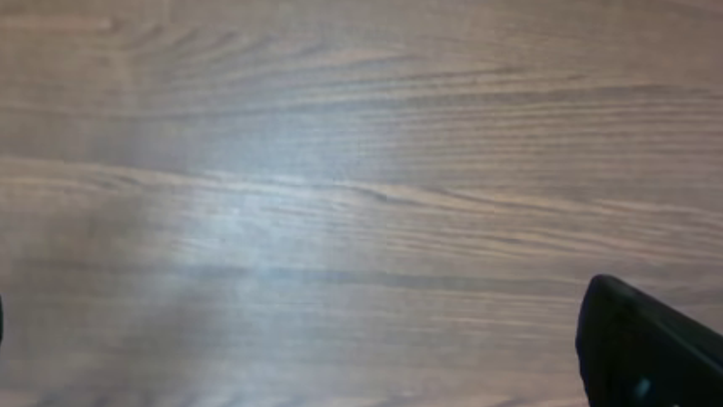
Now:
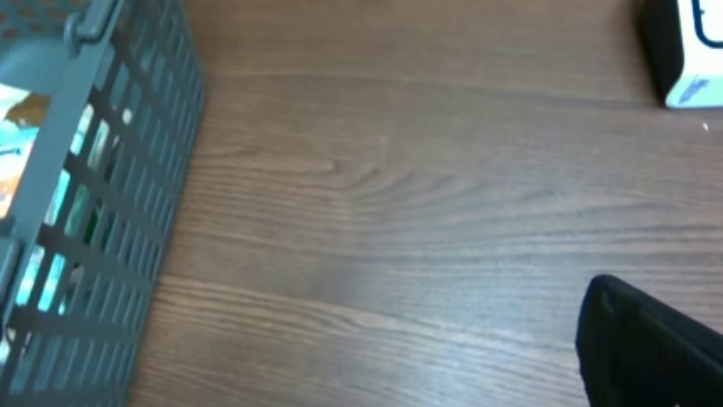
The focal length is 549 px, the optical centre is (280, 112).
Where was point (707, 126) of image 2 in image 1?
out of view
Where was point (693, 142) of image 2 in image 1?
[445, 1]
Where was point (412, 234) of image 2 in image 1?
[195, 91]
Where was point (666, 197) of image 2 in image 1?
[421, 50]
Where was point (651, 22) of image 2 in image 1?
out of view
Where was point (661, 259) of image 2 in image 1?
[414, 103]
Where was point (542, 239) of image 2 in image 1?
[317, 91]
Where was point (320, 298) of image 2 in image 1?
[99, 161]
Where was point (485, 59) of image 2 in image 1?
out of view
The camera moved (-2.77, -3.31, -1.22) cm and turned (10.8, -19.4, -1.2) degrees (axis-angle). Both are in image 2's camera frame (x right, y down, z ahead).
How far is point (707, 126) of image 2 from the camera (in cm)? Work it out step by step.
Match in image 1: out of view, so can't triangulate
Depth by eye ≈ 46.4 cm
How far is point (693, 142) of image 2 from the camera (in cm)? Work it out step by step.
Match in image 1: (445, 1)
Lens distortion: small
Without the rotation = (445, 1) rotated by (-10.8, 19.4, 1.2) degrees = (676, 103)
Shift in y = 103 − 142 = -39 px
Pixels from centre = 103 − 112 = -9 px
Depth = (focal length × move down − pixels from centre × move ahead) ÷ shift = (549 × (-3.31) − (-9) × (-1.22)) ÷ (-39) = (-1817.19 − 10.98) ÷ (-39) = -1828.17 ÷ (-39) = 46.9 cm
